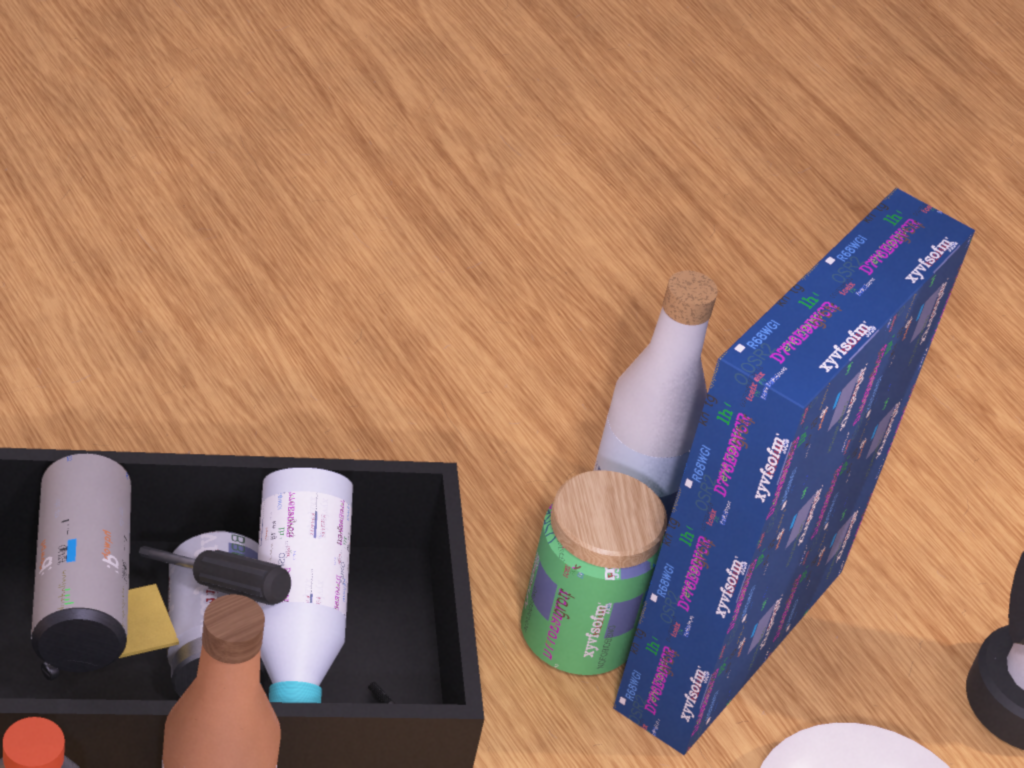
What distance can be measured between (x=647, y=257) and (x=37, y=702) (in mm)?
653

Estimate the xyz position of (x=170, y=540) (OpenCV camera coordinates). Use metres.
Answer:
(-0.218, 0.100, 1.412)

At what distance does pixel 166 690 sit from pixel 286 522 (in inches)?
5.22

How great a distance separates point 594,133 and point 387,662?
58.2cm

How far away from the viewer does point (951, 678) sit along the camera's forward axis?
1435 mm

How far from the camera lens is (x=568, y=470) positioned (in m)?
1.516

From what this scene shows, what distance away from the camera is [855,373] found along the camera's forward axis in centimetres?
120.6

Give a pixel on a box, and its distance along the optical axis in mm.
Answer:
(787, 464), 1181 mm

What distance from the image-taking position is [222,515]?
1400 millimetres

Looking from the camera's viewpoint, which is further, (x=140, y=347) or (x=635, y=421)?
(x=140, y=347)

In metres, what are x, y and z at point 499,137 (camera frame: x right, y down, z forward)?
(-0.010, -0.197, 1.768)

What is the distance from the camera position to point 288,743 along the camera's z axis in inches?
49.56

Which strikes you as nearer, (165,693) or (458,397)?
(165,693)

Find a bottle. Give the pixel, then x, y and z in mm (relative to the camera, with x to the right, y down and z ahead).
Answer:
[662,393], at (92, 6, 1348)

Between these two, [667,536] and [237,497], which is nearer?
[667,536]

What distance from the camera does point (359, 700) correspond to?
4.417 ft

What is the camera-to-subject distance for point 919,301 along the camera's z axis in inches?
49.16

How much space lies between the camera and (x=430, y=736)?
126.7 centimetres

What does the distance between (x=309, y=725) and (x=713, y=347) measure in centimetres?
51.1
